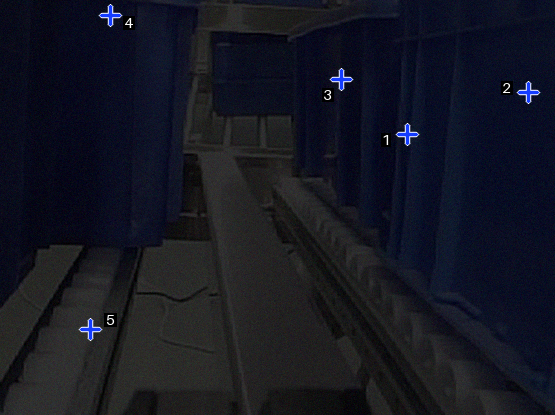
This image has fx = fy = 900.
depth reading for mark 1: 493 millimeters
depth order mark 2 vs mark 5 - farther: Mark 5
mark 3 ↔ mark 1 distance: 186 millimeters
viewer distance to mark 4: 521 millimeters
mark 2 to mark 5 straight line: 248 millimeters
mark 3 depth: 669 millimeters
